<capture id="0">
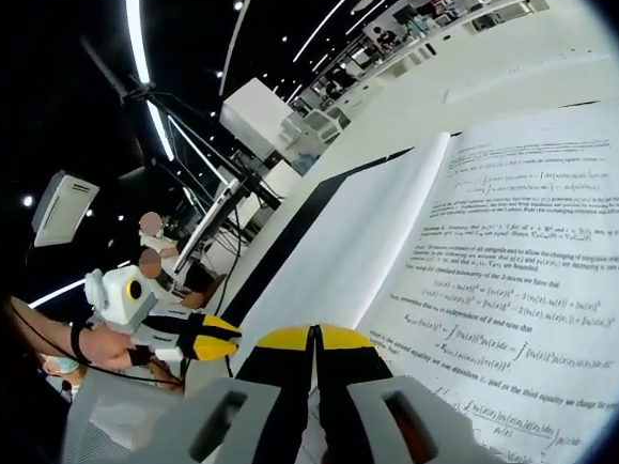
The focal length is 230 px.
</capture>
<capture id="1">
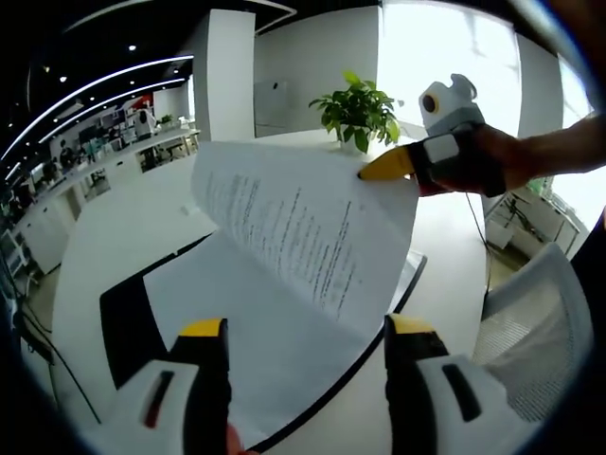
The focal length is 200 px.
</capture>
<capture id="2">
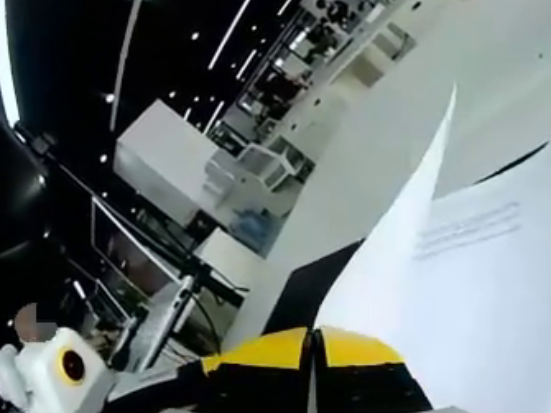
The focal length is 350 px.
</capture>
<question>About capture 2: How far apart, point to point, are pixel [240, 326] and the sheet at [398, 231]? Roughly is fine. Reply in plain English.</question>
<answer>approx 566 mm</answer>
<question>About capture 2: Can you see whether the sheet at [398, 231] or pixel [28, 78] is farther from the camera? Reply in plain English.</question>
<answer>Looks like pixel [28, 78].</answer>
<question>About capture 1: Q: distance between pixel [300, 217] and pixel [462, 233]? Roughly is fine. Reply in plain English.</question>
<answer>approx 406 mm</answer>
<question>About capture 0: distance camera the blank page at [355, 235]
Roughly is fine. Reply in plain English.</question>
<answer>Around 194 mm.</answer>
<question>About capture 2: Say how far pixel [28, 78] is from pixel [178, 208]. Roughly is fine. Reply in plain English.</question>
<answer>Around 2749 mm, point to point.</answer>
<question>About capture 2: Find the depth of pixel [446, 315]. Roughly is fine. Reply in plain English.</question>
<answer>Somewhere near 226 mm.</answer>
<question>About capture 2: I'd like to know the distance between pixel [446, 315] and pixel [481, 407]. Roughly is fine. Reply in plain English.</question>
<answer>About 85 mm apart.</answer>
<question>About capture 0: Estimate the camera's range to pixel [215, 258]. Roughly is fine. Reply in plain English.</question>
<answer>Roughly 1818 mm from the viewpoint.</answer>
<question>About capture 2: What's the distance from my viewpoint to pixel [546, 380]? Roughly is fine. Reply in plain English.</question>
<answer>Its depth is about 123 mm.</answer>
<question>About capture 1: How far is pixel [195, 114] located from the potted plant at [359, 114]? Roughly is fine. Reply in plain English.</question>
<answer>Best guess: 2781 mm.</answer>
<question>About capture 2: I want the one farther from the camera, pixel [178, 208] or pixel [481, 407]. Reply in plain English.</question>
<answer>I think pixel [178, 208].</answer>
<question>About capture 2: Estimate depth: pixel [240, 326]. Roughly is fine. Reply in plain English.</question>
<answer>Approximately 646 mm.</answer>
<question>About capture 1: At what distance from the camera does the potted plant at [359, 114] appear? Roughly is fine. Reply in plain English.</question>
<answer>That's 676 mm.</answer>
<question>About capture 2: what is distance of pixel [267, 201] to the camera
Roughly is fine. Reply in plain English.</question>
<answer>3918 mm.</answer>
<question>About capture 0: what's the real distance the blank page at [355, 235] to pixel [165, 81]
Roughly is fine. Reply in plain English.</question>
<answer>Approximately 3868 mm.</answer>
